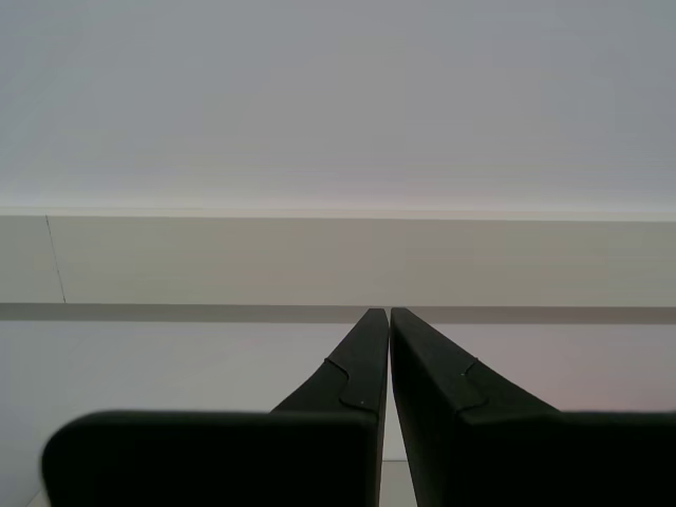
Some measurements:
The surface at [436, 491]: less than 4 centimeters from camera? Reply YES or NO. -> NO
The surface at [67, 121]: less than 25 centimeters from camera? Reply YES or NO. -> NO
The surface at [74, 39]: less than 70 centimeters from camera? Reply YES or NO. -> YES
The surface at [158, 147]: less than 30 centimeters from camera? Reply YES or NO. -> NO
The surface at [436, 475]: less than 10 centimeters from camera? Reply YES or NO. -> YES
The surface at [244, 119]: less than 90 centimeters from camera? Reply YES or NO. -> YES
